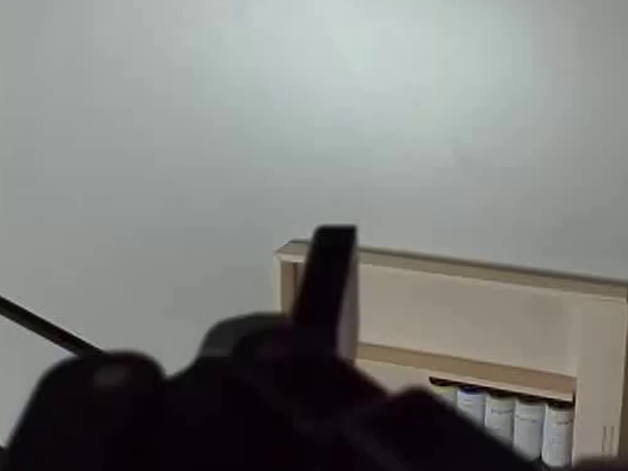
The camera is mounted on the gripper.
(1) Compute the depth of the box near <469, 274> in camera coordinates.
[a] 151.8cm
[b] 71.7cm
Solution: [b] 71.7cm
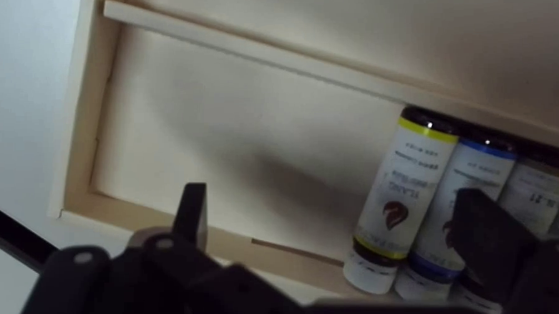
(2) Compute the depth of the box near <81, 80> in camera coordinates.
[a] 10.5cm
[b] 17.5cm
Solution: [b] 17.5cm
